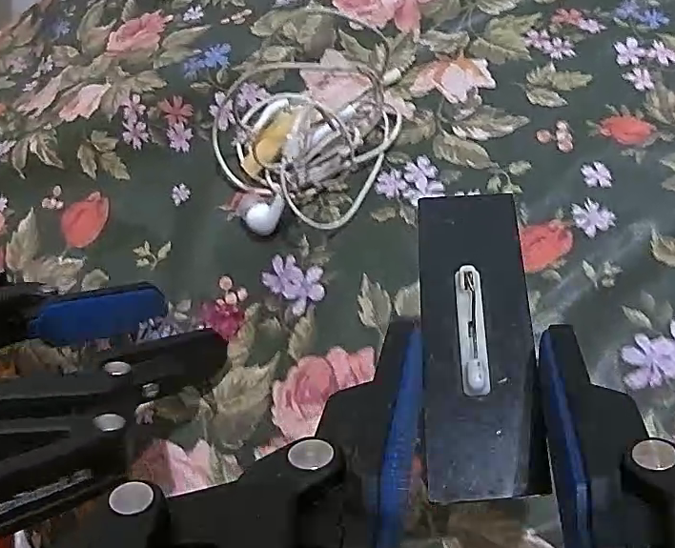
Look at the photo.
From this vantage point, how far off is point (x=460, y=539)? 0.156 metres.
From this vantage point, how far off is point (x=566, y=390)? 0.091 metres.
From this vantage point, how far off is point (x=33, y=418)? 0.138 metres.
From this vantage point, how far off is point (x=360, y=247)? 0.221 metres.
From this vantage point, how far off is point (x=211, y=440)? 0.201 metres.
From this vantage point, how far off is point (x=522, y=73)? 0.237 metres.
